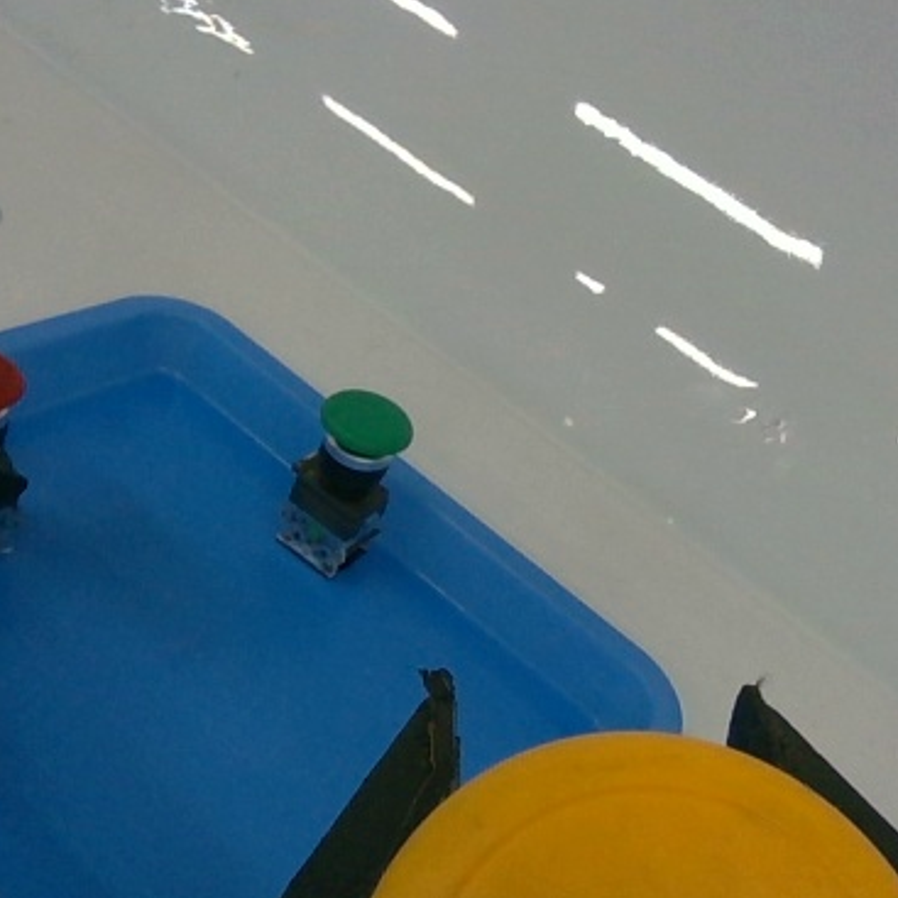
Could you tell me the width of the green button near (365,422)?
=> 1.5in
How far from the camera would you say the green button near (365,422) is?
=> 15.3in
